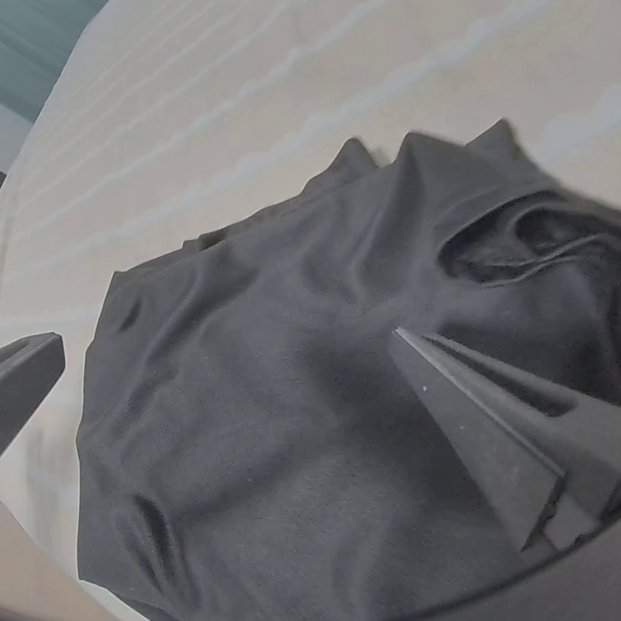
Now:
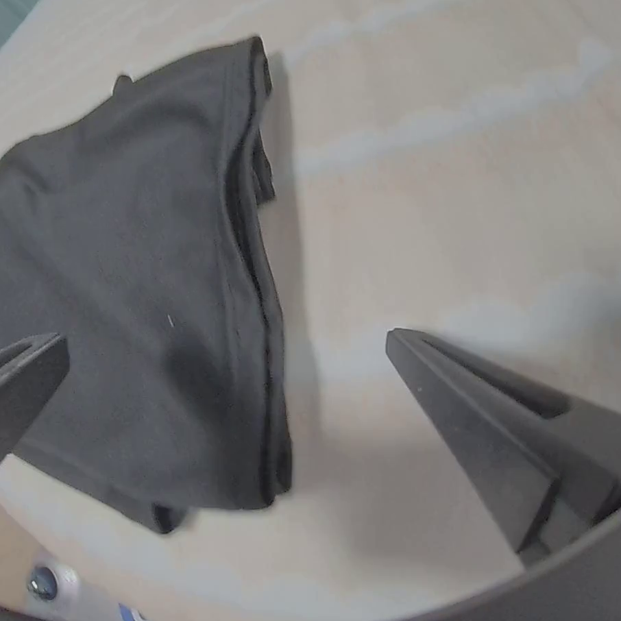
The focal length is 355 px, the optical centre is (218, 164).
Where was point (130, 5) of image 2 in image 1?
[239, 34]
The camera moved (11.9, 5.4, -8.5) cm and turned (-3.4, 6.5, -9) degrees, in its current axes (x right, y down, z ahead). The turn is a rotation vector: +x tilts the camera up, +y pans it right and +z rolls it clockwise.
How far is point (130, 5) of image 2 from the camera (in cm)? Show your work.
Same point in image 1: (239, 34)
Lens distortion: too large to triangulate
Depth ~ 43.3 cm
